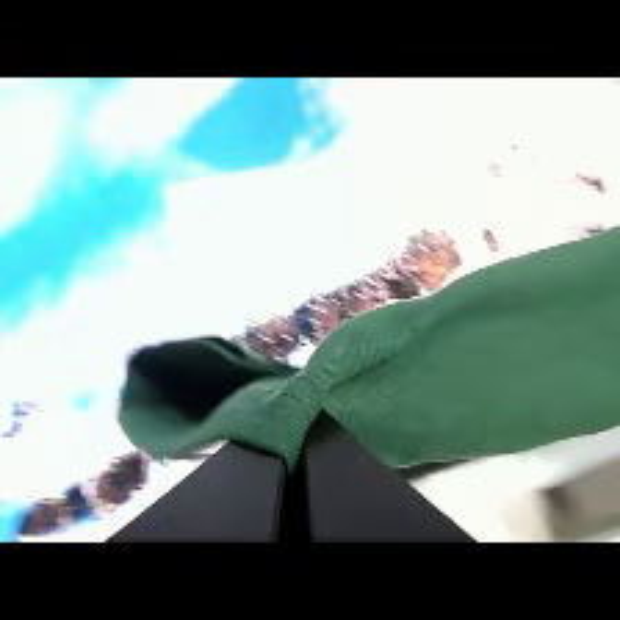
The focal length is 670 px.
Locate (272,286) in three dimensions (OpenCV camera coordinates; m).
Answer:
(-0.013, -0.028, 0.551)

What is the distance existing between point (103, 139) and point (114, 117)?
1.9 centimetres

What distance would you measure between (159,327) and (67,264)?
3.33 inches

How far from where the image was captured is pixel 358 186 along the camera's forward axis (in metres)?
0.568

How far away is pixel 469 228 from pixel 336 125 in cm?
14.9

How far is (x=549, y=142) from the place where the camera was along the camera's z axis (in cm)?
61.3

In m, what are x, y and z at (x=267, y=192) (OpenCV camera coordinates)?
(-0.018, -0.106, 0.549)

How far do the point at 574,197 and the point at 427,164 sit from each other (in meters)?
0.149

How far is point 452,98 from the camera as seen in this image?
0.592 m

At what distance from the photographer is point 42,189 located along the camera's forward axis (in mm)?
504

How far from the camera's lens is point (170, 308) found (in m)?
0.530

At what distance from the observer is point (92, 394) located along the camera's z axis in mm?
510

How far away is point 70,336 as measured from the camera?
51.0 cm

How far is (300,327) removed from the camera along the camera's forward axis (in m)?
0.554

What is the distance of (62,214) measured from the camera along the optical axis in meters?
0.508

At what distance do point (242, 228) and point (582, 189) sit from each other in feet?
1.062

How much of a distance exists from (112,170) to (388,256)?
0.784ft

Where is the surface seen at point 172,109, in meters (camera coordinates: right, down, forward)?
(-0.092, -0.168, 0.528)
